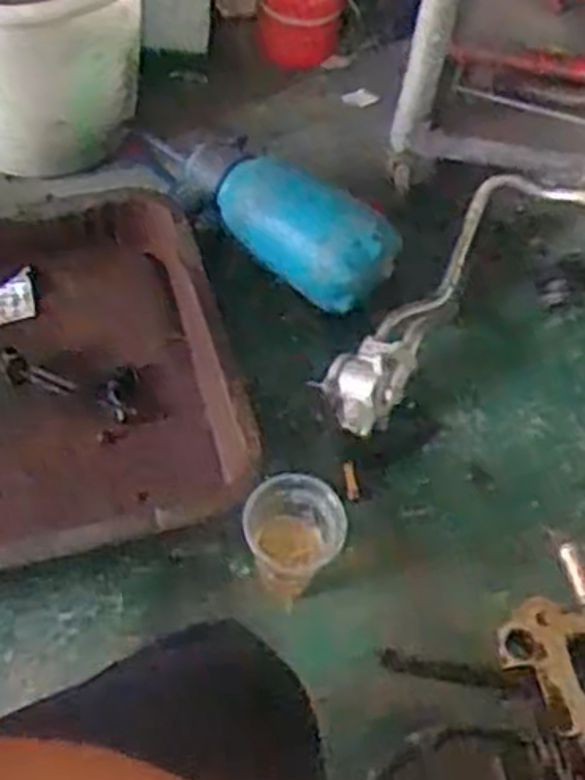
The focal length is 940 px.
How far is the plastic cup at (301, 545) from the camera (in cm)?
90.4
